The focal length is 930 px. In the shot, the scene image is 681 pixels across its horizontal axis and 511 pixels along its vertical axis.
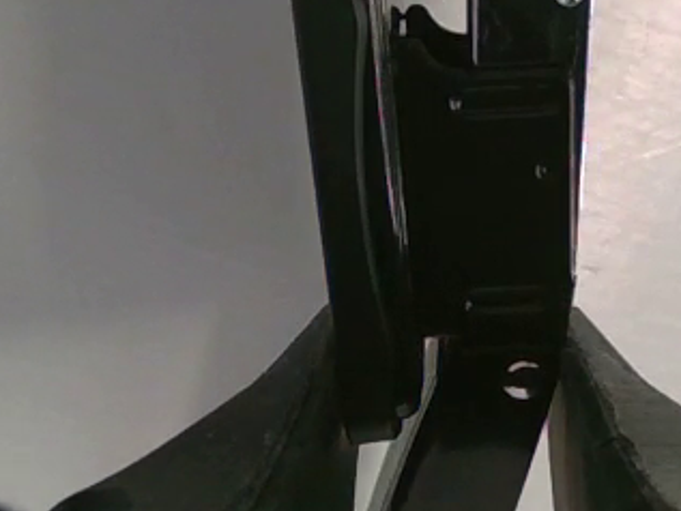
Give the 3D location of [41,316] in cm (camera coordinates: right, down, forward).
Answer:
(-4.7, 1.0, 15.6)

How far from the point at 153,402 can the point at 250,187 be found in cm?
4.3

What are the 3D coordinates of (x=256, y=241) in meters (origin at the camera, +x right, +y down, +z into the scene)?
(-0.013, -0.002, 0.155)

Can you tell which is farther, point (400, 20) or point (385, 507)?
point (385, 507)

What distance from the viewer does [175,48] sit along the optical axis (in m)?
0.139

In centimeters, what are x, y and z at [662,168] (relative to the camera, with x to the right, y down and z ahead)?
(5.8, -1.6, 16.1)

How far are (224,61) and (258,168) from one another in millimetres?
18

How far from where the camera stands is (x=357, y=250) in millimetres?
111

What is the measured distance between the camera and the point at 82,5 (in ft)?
0.440

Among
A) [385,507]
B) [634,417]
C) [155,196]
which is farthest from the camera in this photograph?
[155,196]

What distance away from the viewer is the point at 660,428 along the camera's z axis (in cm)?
8.9

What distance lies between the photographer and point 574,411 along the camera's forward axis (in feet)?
0.330

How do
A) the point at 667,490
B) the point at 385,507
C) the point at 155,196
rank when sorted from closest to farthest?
the point at 667,490, the point at 385,507, the point at 155,196

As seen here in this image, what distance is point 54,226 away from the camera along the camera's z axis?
0.149m

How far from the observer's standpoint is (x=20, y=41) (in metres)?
0.135

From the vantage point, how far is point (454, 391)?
124mm

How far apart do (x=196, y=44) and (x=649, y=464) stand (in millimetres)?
91

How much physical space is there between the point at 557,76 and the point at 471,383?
4.3 cm

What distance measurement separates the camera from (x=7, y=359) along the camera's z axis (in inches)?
6.26

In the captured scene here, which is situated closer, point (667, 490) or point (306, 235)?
point (667, 490)

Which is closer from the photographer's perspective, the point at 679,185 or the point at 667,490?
the point at 667,490

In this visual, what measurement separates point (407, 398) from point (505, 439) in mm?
16
